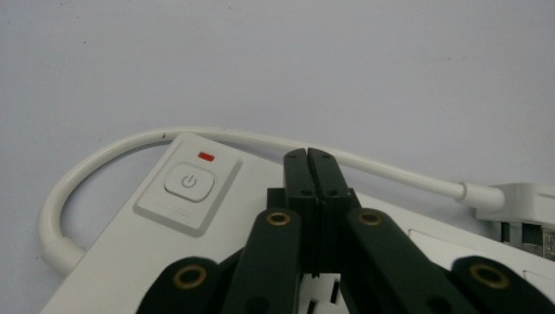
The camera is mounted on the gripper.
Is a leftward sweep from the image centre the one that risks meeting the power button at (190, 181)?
yes

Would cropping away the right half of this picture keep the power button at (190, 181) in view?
yes

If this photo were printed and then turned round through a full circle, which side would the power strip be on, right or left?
left

